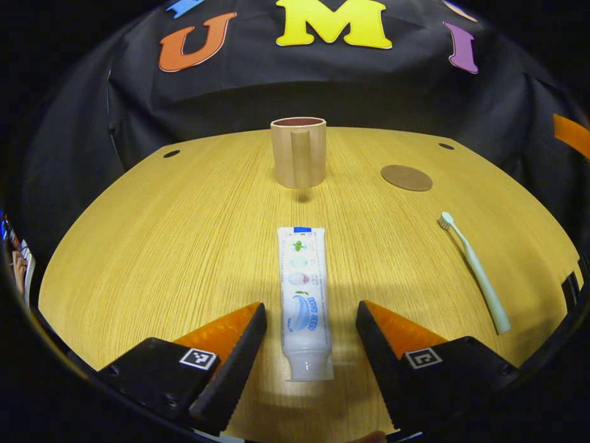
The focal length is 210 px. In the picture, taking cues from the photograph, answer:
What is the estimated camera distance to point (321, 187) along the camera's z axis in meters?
0.273

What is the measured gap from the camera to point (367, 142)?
1.375 feet

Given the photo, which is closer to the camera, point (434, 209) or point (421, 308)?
point (421, 308)

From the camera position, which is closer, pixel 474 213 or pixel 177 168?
pixel 474 213

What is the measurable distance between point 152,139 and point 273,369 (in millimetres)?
807

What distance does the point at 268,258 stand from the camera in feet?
0.606

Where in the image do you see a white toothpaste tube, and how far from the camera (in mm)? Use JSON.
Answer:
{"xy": [304, 298], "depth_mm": 135}

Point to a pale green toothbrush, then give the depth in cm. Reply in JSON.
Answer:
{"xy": [473, 261], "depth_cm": 14.2}

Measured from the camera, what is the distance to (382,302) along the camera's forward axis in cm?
14.0

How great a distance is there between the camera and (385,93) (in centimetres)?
45.7

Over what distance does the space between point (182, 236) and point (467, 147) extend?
3.013ft

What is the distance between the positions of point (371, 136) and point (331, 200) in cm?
34.6

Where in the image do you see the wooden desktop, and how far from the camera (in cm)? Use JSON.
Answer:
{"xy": [163, 247], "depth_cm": 19.9}

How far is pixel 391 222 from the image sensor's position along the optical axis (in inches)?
8.23

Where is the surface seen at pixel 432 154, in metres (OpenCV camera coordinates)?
(0.317, -0.183, 0.376)

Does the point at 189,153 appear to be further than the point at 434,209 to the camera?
Yes

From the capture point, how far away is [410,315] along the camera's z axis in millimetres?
127

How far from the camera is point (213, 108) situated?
1.644ft

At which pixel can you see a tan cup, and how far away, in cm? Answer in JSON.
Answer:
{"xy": [298, 150], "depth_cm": 21.8}

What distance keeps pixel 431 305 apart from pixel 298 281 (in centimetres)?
11.4

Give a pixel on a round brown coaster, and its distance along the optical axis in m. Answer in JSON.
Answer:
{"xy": [407, 178], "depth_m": 0.282}

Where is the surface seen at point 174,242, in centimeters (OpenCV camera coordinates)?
(-13.9, 2.5, 20.6)
